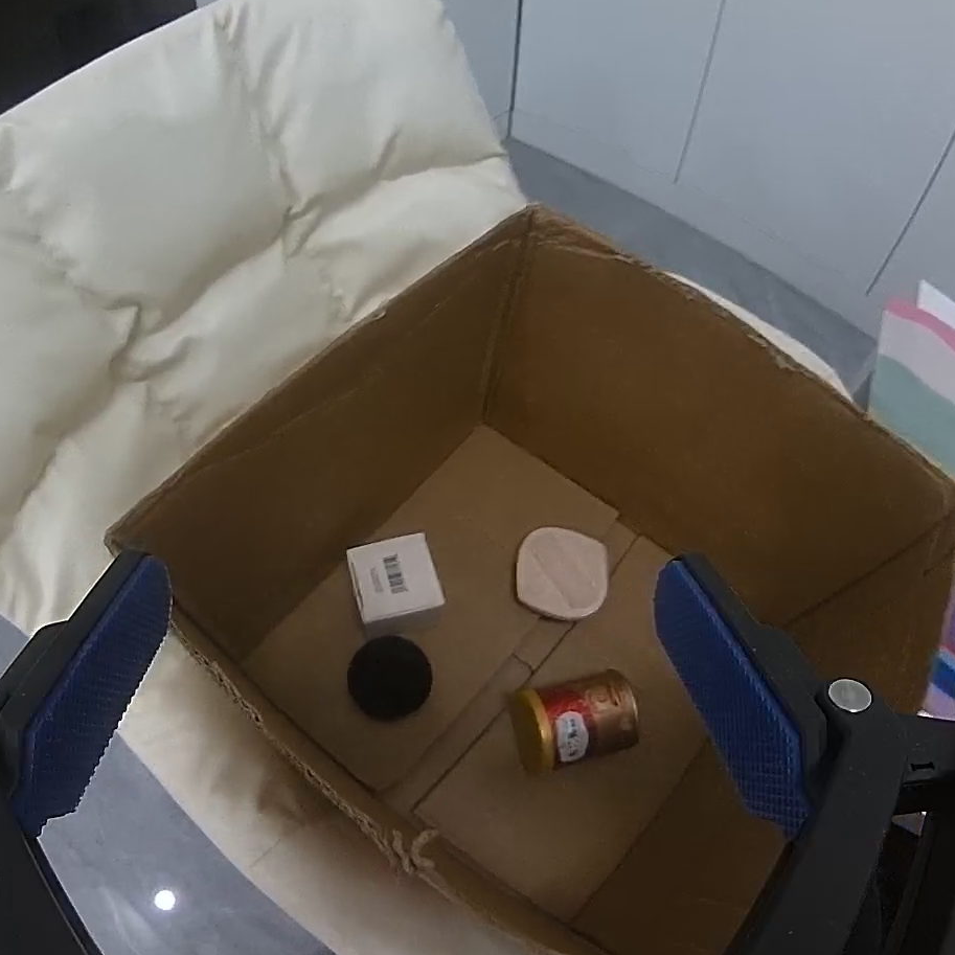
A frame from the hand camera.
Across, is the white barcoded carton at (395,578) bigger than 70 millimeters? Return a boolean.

false

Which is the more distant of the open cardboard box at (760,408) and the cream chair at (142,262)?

the cream chair

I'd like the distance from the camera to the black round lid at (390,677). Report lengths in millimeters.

roughly 378 millimeters

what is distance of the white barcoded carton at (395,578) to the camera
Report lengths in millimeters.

roughly 382 millimeters

